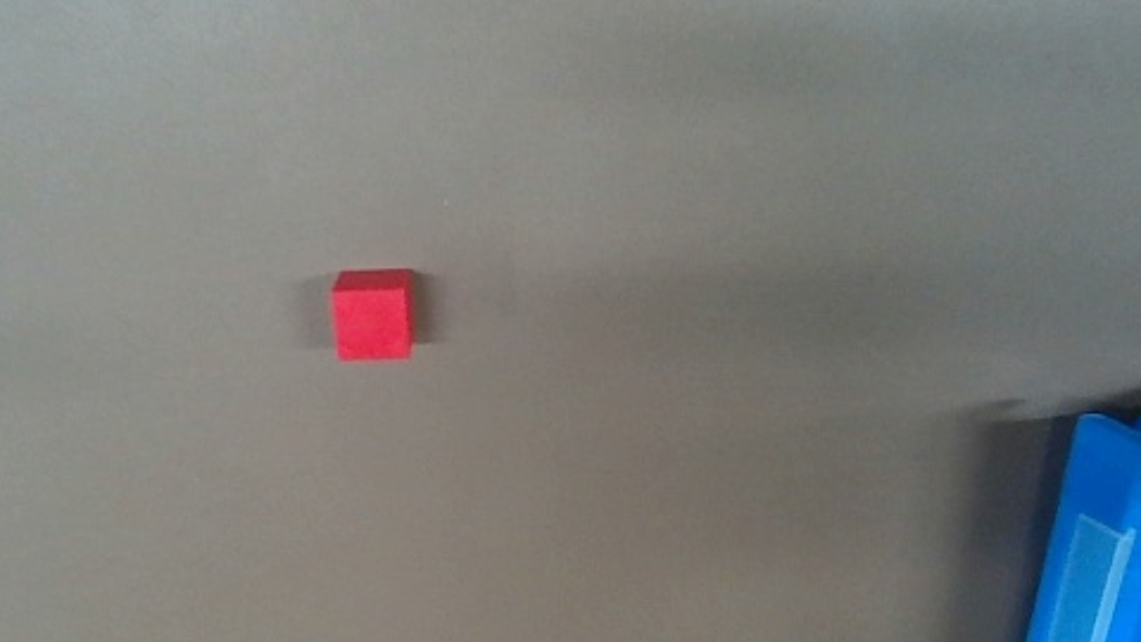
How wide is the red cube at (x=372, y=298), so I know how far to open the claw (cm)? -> 3.6 centimeters
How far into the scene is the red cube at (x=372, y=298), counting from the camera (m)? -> 0.430 meters
